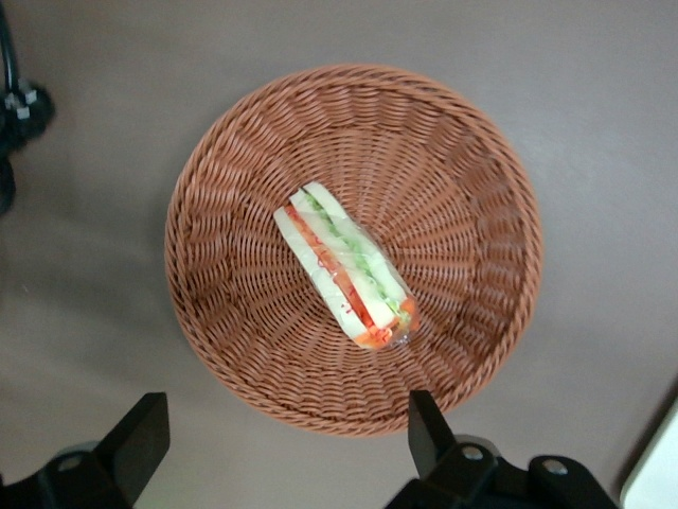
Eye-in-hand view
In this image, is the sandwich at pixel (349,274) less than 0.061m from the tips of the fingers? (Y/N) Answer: N
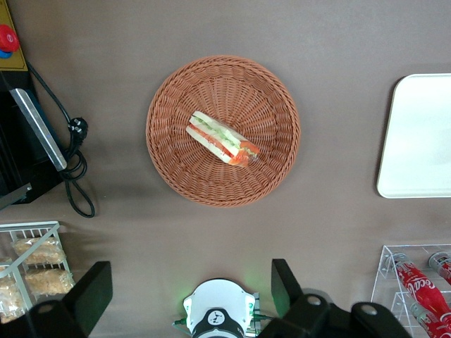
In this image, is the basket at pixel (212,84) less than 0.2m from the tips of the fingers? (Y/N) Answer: N
